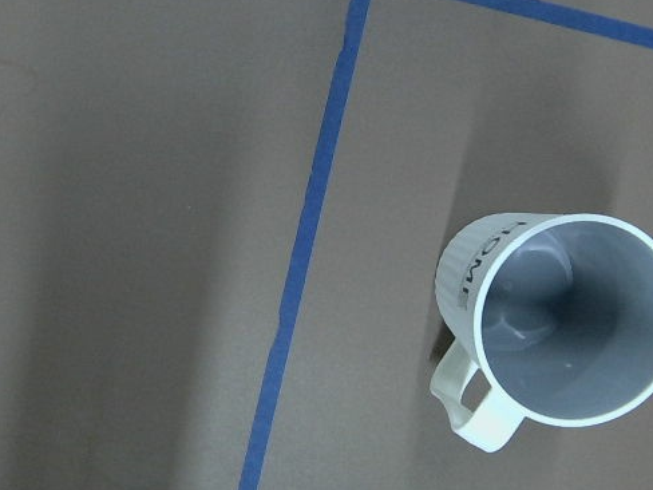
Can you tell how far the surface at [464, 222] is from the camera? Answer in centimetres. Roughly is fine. 33cm.
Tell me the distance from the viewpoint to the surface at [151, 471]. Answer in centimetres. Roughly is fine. 34cm.
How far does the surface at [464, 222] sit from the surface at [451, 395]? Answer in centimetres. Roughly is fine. 9cm.
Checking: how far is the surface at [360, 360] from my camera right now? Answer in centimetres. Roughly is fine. 33cm.
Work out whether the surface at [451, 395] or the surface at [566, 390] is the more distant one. The surface at [451, 395].
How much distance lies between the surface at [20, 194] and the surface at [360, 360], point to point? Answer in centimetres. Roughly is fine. 20cm.
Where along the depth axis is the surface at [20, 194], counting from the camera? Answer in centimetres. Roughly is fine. 32cm.
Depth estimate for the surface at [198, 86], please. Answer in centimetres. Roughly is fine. 32cm.
